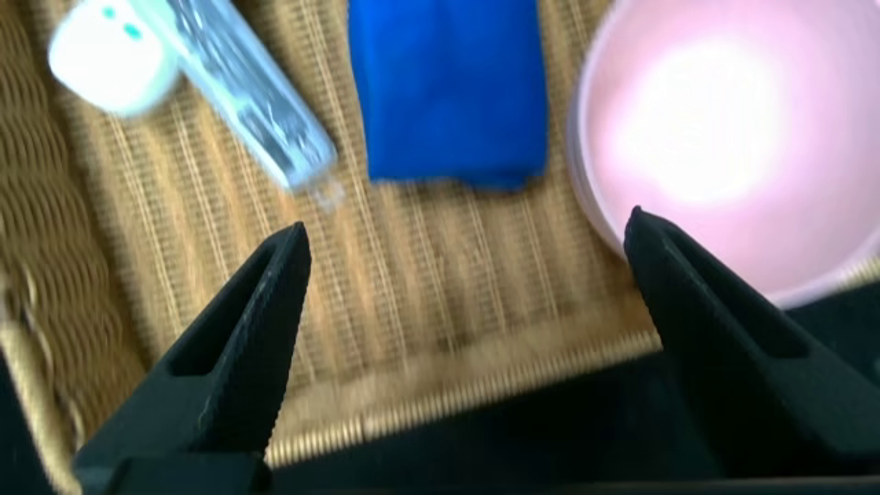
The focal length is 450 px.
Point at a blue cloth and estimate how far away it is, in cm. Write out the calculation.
Location: (447, 61)
Edges: (359, 94), (545, 94)
Span in the image = 545 - 359 = 186 px
Actual span ≈ 8.9 cm
Distance = focal length * actual span / span in the image = 450 * 8.9 / 186 = 21.5 cm
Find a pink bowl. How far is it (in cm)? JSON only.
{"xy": [725, 118], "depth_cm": 23.1}
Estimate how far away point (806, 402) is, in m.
0.07
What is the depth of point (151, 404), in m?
0.07
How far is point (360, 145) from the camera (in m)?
0.24
